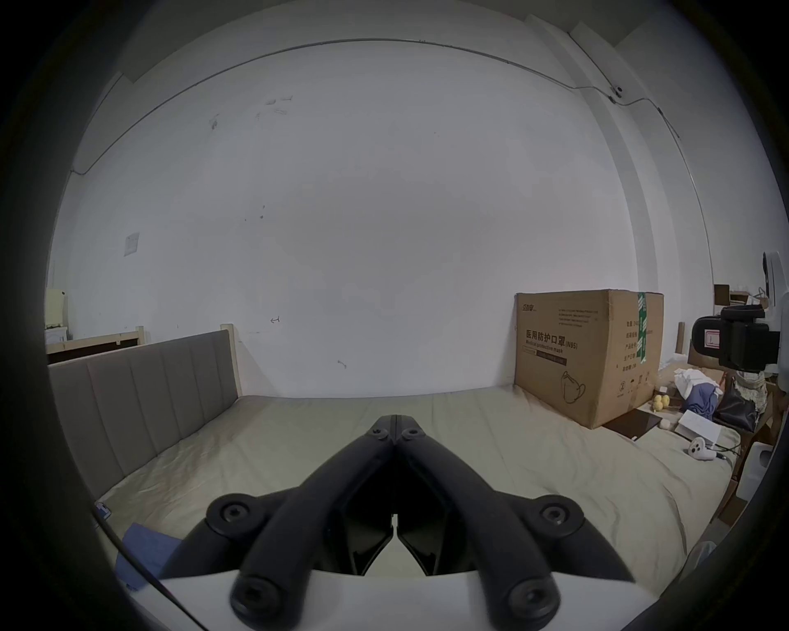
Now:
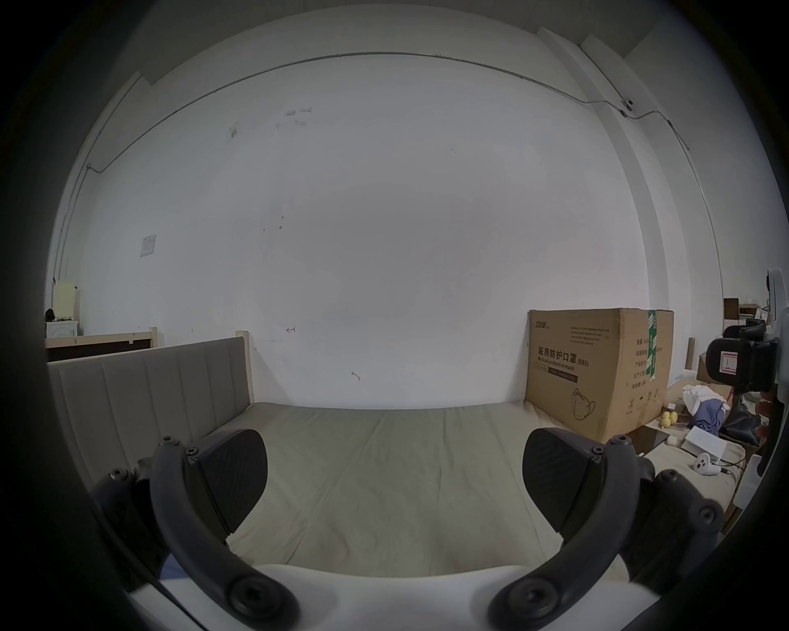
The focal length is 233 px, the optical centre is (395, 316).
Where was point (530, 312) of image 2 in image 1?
[517, 295]
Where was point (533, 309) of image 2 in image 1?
[520, 292]
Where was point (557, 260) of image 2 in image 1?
[544, 243]
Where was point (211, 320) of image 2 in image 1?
[196, 315]
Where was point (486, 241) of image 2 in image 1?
[470, 224]
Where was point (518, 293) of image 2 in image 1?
[504, 276]
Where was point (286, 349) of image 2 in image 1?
[271, 340]
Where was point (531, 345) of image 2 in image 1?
[519, 328]
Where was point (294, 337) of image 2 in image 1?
[278, 327]
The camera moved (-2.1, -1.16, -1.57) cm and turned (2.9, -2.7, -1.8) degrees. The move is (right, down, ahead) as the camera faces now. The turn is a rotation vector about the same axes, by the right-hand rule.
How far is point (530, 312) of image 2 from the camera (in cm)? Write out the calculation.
In image 1: (517, 295)
Lens distortion: too large to triangulate
Depth ≈ 114.0 cm
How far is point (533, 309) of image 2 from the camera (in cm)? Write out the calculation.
In image 1: (520, 292)
Lens distortion: too large to triangulate
Depth ≈ 113.4 cm
